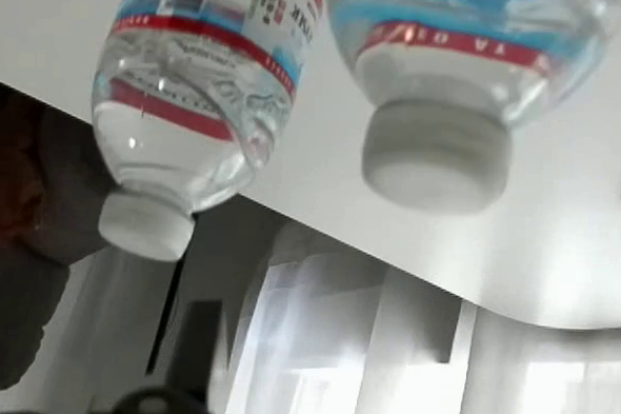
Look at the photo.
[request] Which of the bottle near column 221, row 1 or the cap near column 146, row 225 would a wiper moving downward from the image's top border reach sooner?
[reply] the bottle
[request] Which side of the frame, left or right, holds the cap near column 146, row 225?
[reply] left
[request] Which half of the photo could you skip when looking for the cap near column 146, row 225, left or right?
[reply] right
